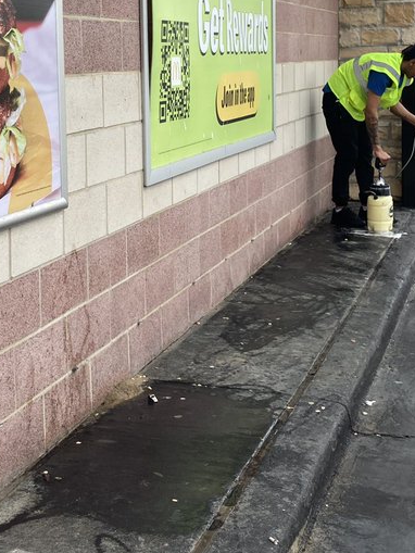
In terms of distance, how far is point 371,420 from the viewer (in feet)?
17.8

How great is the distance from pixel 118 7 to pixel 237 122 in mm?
2297

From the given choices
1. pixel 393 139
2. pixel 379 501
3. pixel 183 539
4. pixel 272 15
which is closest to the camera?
pixel 183 539

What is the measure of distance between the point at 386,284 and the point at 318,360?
199cm

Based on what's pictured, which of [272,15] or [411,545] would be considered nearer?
[411,545]

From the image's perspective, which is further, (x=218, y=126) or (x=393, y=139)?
(x=393, y=139)

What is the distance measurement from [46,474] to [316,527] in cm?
108

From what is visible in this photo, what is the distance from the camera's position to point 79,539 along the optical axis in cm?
366

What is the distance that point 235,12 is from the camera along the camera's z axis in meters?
6.85

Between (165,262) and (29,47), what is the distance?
208cm

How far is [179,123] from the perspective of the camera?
5.86 meters

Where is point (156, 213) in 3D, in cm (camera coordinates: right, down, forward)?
(-27, -34, 559)

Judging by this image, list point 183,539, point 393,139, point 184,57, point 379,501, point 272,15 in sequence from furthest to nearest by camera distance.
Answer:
point 393,139
point 272,15
point 184,57
point 379,501
point 183,539

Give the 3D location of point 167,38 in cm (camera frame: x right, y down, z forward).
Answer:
(-21, -129, 555)

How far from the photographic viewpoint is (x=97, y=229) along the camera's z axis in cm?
478

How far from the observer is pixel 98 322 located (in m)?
4.86

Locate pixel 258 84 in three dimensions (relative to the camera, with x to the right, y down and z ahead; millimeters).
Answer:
(376, -1418, 7633)

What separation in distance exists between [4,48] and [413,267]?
5.34 meters

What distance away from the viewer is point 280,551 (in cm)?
373

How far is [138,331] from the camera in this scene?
5.43 m

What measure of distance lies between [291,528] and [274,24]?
512 cm

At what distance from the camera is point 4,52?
3.71 metres

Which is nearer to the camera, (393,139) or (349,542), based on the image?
(349,542)
